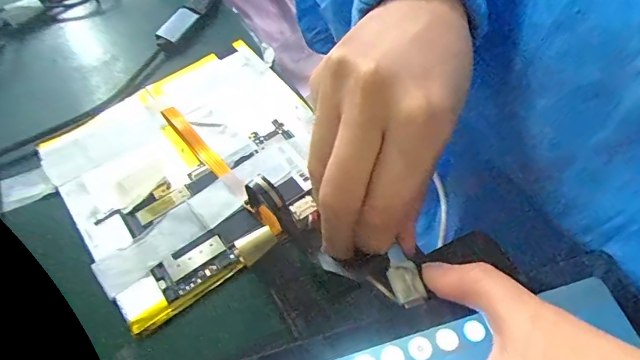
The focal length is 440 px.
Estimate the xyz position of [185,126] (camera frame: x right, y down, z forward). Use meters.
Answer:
(-0.072, -0.029, 0.238)

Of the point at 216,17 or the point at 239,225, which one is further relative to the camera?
the point at 216,17

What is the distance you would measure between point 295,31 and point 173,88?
1.451ft

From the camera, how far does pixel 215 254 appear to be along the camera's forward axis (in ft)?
0.648

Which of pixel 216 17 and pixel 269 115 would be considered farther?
pixel 216 17

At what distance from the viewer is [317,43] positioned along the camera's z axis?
31.5 cm

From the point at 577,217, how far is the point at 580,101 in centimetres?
4.7

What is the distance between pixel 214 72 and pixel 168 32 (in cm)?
4.3

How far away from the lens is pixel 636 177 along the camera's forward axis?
6.43 inches

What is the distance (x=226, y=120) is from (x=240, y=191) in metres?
0.047

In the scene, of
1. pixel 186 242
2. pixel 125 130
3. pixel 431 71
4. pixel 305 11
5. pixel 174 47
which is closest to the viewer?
pixel 431 71

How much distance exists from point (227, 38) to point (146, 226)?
131 millimetres

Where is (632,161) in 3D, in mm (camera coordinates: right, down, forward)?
(115, -7, 163)

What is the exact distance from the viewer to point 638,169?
162 mm

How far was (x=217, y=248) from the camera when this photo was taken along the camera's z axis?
19.9cm

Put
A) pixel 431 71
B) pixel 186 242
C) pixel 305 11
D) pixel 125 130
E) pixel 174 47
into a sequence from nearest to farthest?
1. pixel 431 71
2. pixel 186 242
3. pixel 125 130
4. pixel 174 47
5. pixel 305 11

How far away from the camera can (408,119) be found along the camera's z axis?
149mm

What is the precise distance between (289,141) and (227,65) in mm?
70

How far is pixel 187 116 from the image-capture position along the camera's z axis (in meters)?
0.240

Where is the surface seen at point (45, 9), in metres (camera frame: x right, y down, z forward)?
(-0.181, -0.112, 0.292)

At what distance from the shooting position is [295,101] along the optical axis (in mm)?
246

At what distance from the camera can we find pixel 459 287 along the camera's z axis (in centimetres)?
15.1

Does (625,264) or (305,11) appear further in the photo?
(305,11)
